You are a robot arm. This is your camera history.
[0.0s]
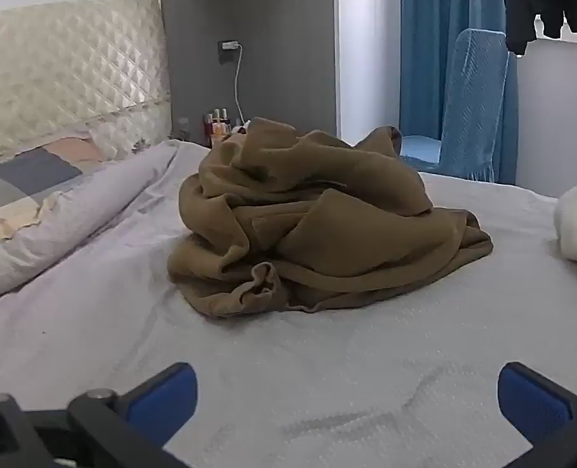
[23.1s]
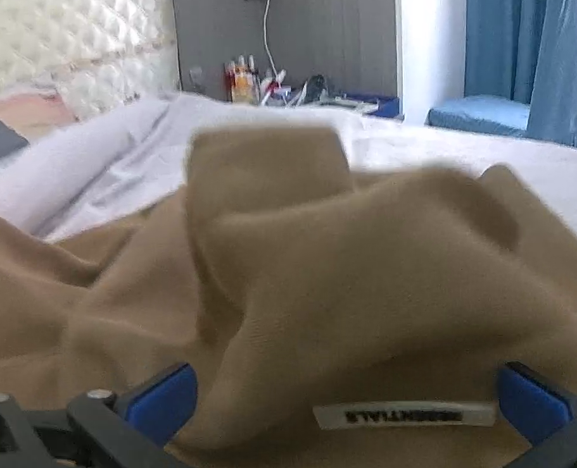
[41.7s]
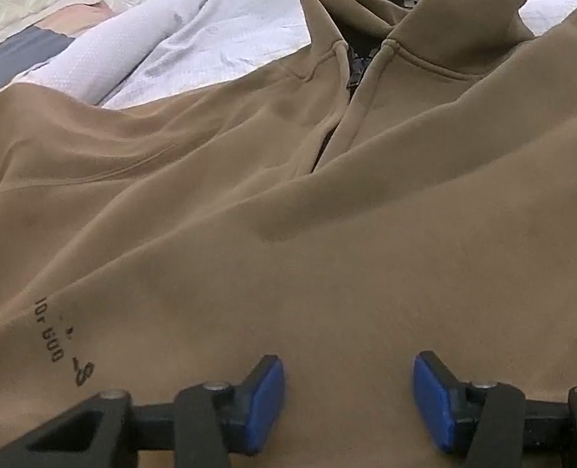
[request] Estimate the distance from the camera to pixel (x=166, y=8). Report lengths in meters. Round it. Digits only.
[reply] 0.8
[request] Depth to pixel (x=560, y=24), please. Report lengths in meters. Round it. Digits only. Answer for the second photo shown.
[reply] 1.2
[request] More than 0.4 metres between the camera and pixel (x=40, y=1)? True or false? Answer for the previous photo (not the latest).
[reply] true
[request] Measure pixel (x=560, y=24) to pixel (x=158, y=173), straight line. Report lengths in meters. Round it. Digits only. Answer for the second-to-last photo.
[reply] 1.3
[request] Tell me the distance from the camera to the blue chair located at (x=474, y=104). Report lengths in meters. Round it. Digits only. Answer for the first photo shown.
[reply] 1.7
